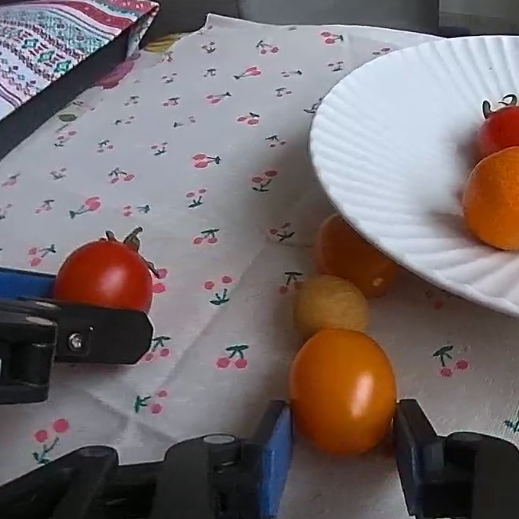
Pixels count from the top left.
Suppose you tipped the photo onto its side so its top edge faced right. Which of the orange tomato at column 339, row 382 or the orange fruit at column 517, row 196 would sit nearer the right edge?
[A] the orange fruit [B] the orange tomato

A

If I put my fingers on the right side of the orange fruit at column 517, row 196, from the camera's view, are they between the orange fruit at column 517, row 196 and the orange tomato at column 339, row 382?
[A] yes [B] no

B

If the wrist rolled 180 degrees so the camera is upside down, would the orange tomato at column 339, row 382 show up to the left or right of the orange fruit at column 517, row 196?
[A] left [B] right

B

